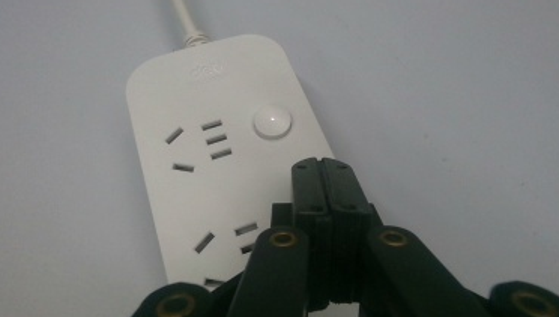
> The round white button seen at (271,122) from the strip seen at (214,158), distance?
The distance is about 2.5cm.
> The strip seen at (214,158) — depth?
Somewhere near 11.8cm.
> Guess how far the round white button seen at (271,122) is from the lens.
Around 12.4cm.
> What is the distance between the camera and the surface at (235,214)?
Approximately 11.0cm.
